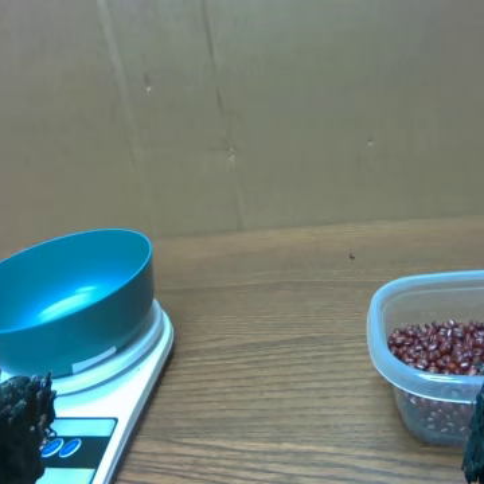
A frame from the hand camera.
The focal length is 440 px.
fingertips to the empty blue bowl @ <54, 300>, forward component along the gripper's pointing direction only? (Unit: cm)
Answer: 30.1cm
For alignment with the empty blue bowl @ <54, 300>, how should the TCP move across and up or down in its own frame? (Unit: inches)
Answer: left: 8.5in / down: 6.6in
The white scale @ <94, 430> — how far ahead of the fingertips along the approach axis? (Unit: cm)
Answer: 15.6cm
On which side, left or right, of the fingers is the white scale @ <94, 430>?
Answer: left
